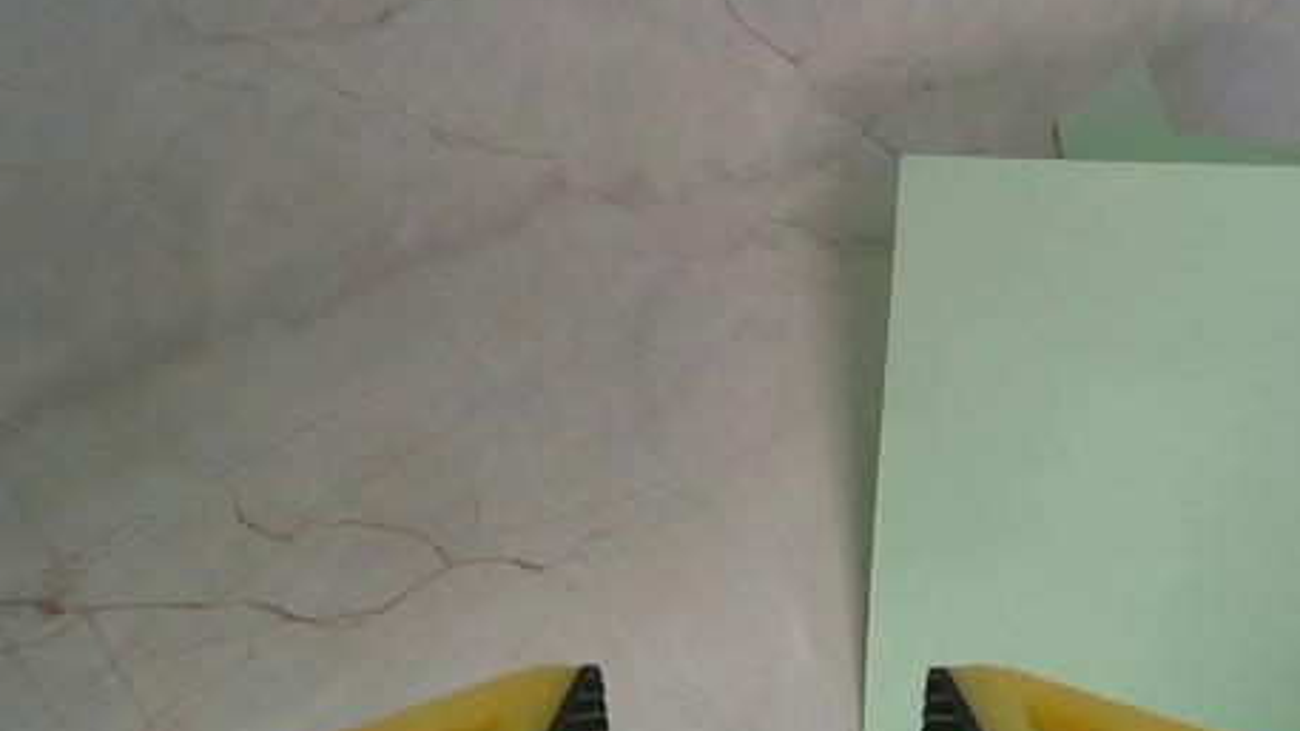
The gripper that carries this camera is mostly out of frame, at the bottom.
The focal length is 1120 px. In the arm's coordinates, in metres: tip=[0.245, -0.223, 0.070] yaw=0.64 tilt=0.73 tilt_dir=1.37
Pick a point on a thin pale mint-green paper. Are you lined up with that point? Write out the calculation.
Thin pale mint-green paper: at (1190, 388)
Going straight down, the gripper lands at: (520, 591)
Gap right in the image ≈ 0.088 m
Gap up in the image ≈ 0.022 m
Image right, in the arm's axes = (cos(yaw), sin(yaw)) = (cos(0.64), sin(0.64)) = (0.802, 0.597)
Image up, in the arm's axes = (-sin(yaw), cos(yaw)) = (-0.597, 0.802)
Move = gap right * image right + gap up * image up = 0.088 * (0.802, 0.597) + 0.022 * (-0.597, 0.802) = (0.057, 0.070) m
Goal = tip + move = (0.245, -0.223) + (0.057, 0.070) = (0.302, -0.153) m
Distance to move = sqrt(0.057^2 + 0.070^2) = 0.090 m
Lined up (within 0.02 m)? 0.090 >= 0.02, so no
